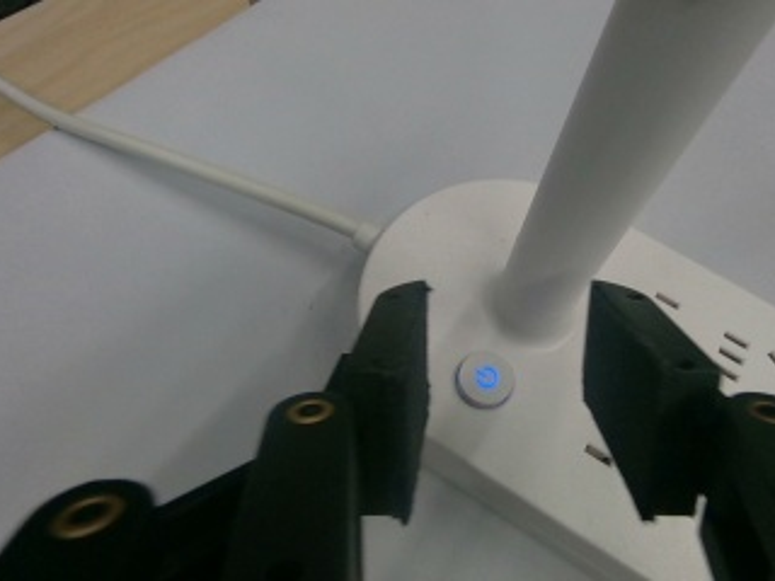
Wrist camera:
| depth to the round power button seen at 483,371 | 14.4 cm. |
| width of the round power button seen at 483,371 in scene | 1.6 cm. |
